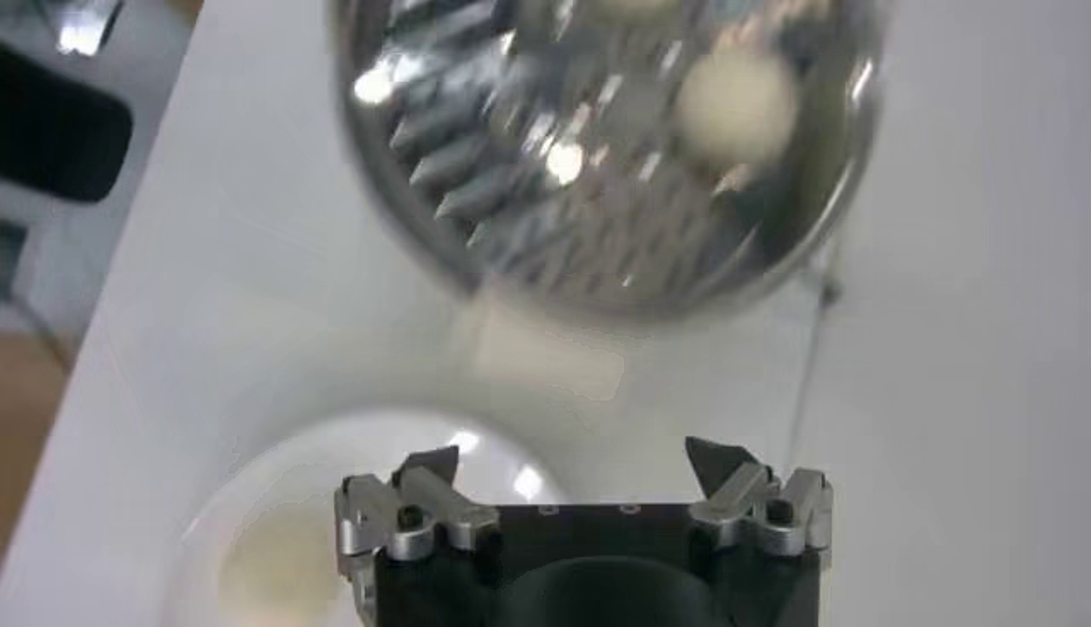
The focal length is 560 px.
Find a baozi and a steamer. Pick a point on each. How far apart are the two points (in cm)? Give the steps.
Baozi: pixel (737, 104), depth: about 33.9 cm
Steamer: pixel (513, 222), depth: about 32.7 cm
Gap across the image: about 15.4 cm
Depth gap = 33.9 - 32.7 = 1.2 cm
Distance = sqrt(gap across the image^2 + depth gap^2) = sqrt(15.4^2 + 1.2^2) = 15.4 cm
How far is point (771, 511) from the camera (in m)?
0.157
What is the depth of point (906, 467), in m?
0.573
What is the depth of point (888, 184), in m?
0.575
